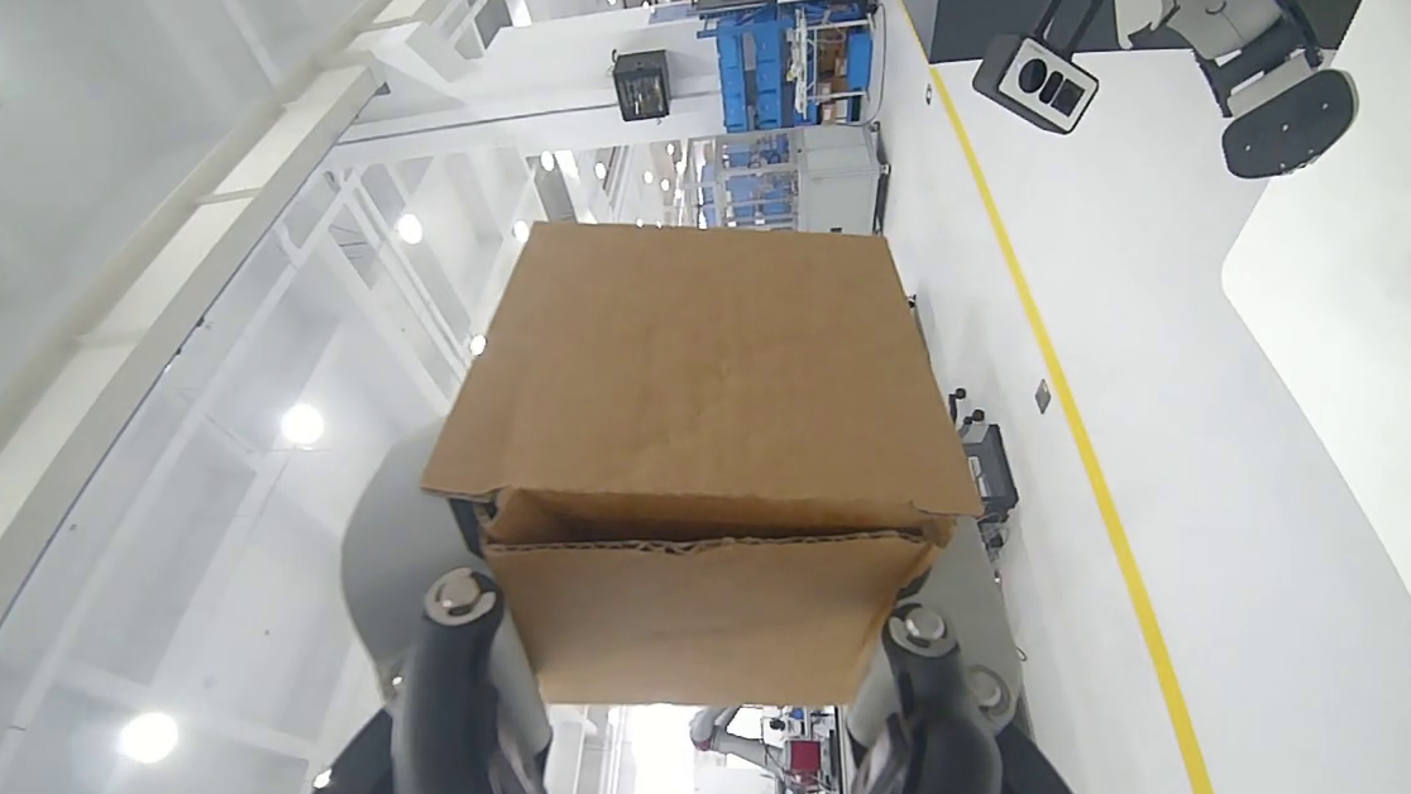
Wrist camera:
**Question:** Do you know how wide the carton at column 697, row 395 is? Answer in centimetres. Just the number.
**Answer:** 8.8

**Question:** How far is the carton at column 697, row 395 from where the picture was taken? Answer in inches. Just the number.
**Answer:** 4.2

